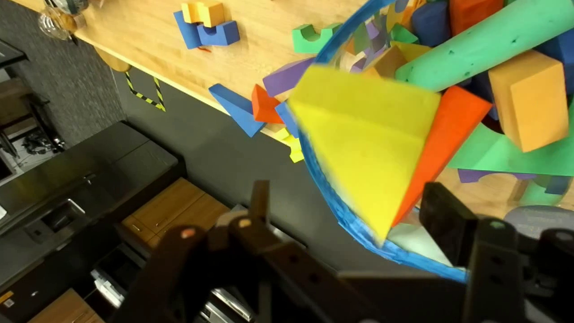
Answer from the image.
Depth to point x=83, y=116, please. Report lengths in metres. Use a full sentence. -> The distance from the camera to point x=83, y=116 is 4.38 metres.
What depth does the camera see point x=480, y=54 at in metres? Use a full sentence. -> Measured from the camera, point x=480, y=54 is 0.26 metres away.
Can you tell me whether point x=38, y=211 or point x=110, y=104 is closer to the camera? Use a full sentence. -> Of point x=38, y=211 and point x=110, y=104, nearest the camera position is point x=38, y=211.
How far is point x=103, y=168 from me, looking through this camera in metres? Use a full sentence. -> In this image, the depth of point x=103, y=168 is roughly 3.06 metres.
